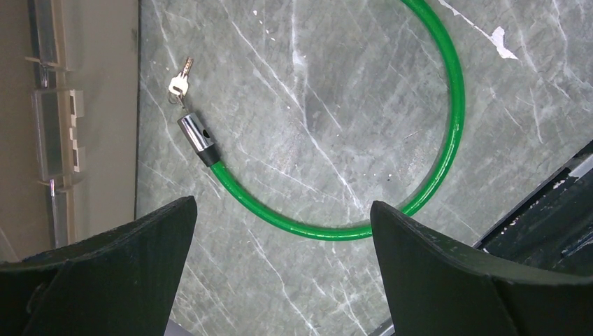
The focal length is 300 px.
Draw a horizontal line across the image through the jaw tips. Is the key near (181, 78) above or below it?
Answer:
above
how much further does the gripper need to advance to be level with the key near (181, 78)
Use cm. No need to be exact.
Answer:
20cm
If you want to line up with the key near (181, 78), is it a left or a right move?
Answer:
left
